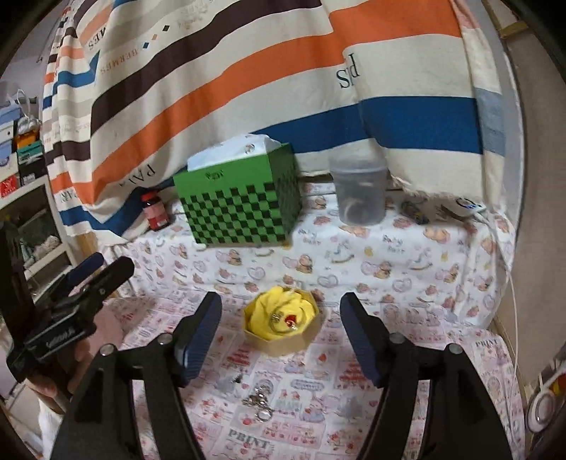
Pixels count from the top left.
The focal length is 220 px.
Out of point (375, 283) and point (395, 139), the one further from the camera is point (375, 283).
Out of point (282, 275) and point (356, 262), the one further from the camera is point (282, 275).
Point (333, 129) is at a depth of 0.326 meters.
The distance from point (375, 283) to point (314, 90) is 0.336 meters.
